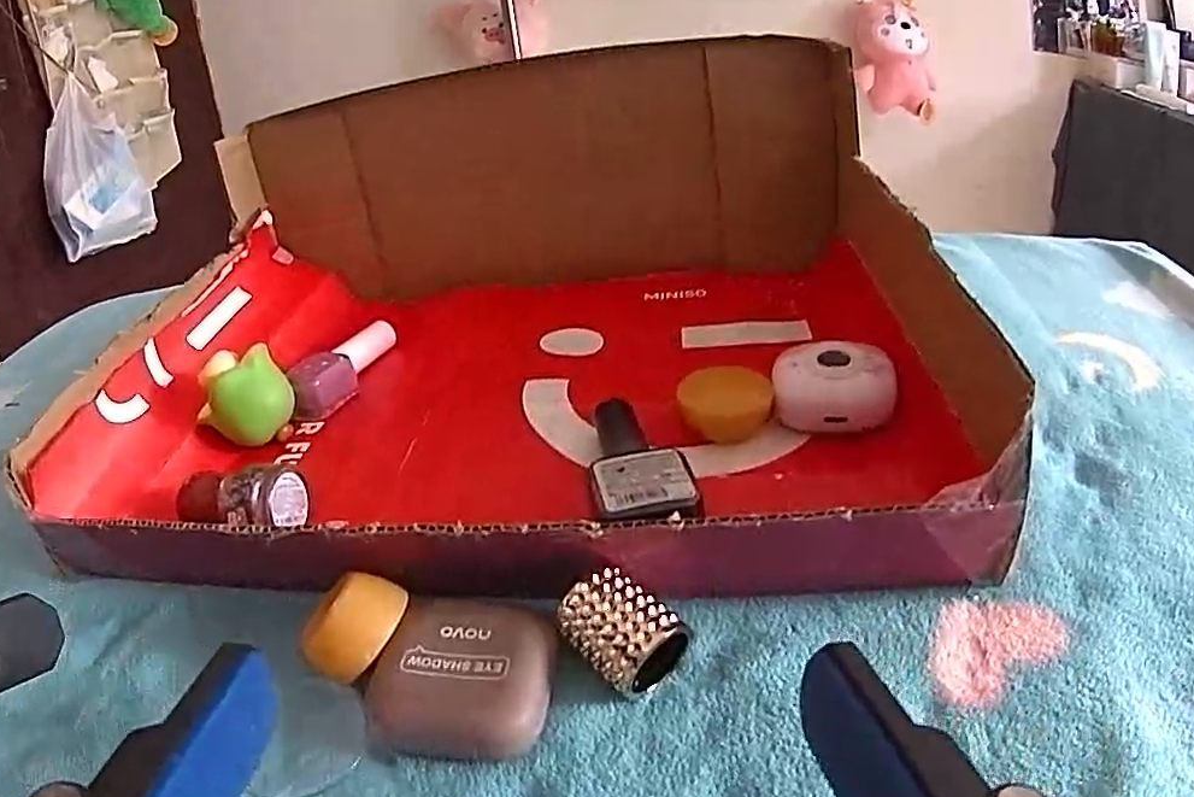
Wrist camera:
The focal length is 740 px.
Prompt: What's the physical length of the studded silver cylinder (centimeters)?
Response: 3.6 cm

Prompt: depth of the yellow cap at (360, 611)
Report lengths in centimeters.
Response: 20.0 cm

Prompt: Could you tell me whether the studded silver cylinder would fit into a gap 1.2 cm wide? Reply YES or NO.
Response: NO

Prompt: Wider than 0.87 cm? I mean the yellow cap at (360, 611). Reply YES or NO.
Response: YES

